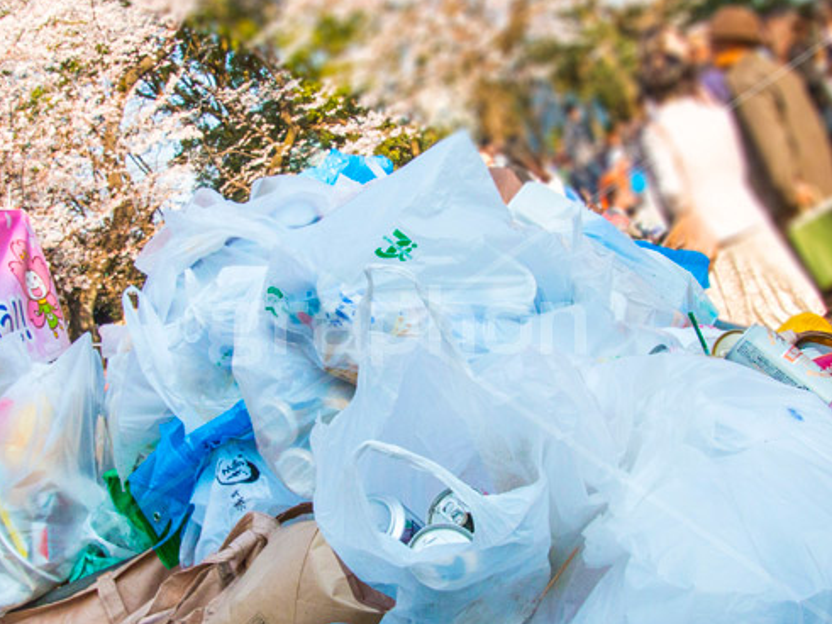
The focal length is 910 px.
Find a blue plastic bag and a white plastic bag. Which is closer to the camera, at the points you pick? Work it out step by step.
Blue plastic bag: pixel (182, 465), depth ~ 107.6 cm
White plastic bag: pixel (721, 582), depth ~ 64.8 cm
Compare the depths: 64.8 < 107.6
Closer: white plastic bag
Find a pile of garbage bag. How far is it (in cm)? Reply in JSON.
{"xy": [454, 492], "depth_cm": 72.1}
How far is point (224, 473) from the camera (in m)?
1.07
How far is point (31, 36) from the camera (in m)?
1.20
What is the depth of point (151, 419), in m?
1.15
